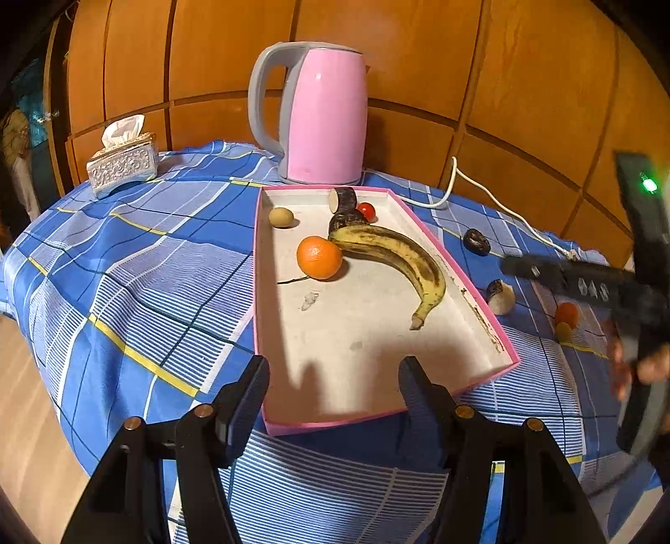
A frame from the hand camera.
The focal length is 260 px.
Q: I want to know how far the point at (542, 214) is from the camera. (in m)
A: 0.467 meters
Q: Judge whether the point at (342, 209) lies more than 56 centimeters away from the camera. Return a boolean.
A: false
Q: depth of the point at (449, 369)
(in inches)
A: 7.1 inches
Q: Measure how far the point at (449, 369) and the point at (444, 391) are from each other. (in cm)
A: 11.1 centimeters
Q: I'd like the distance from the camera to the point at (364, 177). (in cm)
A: 44.6 centimeters
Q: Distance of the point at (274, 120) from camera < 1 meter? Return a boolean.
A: true
